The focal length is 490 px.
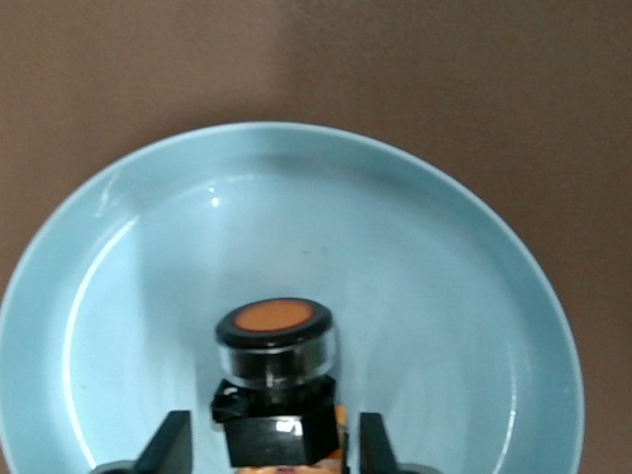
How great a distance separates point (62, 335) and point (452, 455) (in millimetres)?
138

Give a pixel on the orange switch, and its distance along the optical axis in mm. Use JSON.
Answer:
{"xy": [278, 396], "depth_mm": 135}

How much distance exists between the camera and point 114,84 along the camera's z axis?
0.156 metres

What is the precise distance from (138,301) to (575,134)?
0.145m

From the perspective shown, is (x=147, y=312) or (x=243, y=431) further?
(x=147, y=312)

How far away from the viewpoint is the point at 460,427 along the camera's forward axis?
0.521ft

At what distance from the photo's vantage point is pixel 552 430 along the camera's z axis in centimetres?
14.7

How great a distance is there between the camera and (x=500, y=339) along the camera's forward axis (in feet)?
0.491

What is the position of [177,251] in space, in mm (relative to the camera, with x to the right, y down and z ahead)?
(-44, 5, 155)

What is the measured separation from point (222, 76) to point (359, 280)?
7.6cm

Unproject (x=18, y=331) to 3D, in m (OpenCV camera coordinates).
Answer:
(-0.098, 0.031, 0.156)

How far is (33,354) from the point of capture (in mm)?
160

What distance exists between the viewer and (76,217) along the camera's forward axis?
0.149 metres

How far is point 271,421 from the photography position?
0.133 metres

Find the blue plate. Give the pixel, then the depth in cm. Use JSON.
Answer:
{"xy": [84, 288], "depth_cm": 15.9}

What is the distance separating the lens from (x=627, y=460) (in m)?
0.164

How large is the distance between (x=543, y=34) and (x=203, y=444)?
16.9 cm

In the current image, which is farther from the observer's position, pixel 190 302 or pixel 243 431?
pixel 190 302
